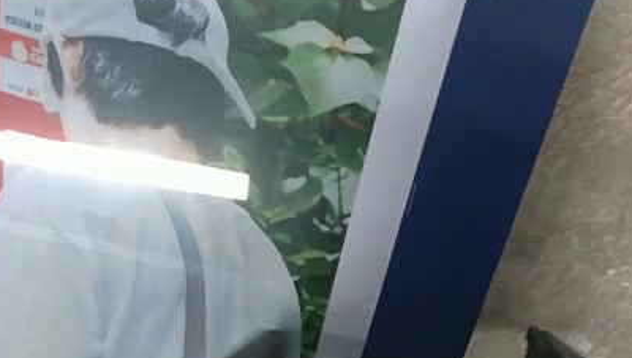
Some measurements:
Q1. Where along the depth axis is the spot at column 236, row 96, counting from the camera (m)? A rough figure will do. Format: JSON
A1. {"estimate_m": 0.13}

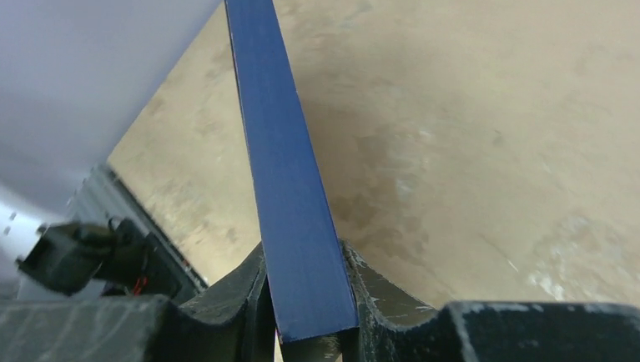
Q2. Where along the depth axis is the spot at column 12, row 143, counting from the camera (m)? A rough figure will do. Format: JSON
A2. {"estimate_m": 0.61}

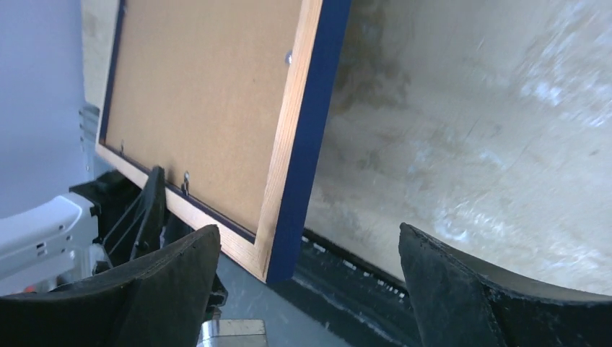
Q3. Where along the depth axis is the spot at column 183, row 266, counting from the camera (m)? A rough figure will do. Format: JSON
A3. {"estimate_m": 0.11}

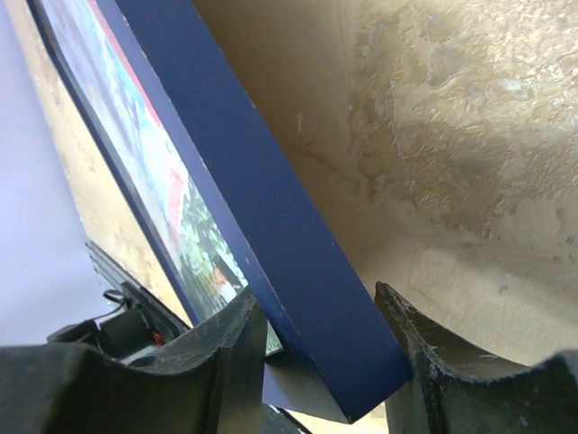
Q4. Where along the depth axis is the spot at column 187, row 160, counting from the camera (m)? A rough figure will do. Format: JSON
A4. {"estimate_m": 0.12}

